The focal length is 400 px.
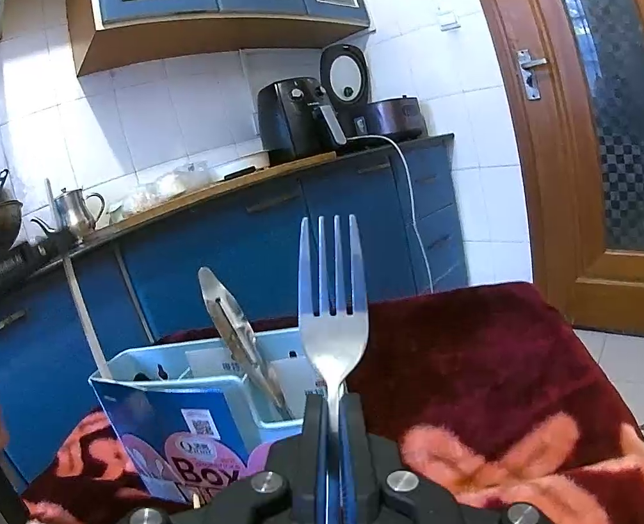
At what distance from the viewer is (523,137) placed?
1.200m

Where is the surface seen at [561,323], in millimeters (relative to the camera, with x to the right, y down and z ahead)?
(249, 58, 350)

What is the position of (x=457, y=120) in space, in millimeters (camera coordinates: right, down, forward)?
(513, -556, 1380)

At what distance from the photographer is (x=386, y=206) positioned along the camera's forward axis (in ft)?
3.892

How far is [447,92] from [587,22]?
0.626m

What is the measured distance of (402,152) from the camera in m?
1.241

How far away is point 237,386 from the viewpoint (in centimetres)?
21.1

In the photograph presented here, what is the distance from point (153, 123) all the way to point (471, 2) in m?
1.192

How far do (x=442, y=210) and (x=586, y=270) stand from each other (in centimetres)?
59.3

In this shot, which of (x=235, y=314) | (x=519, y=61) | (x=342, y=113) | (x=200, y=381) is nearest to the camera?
(x=200, y=381)

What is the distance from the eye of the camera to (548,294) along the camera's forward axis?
1.321m

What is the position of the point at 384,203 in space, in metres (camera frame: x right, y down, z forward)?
(0.189, -0.180, 1.180)

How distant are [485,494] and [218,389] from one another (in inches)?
7.01

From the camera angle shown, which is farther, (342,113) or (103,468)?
(342,113)

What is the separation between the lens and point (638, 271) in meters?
1.035

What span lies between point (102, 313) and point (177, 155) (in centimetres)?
75.8

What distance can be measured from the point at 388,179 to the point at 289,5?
70.7cm

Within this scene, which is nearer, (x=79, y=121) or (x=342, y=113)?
(x=79, y=121)

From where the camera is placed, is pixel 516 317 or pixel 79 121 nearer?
pixel 516 317

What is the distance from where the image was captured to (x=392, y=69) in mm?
1474

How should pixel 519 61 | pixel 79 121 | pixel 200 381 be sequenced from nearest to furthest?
pixel 200 381
pixel 79 121
pixel 519 61

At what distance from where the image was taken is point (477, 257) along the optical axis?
153.2 cm

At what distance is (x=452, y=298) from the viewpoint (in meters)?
0.489
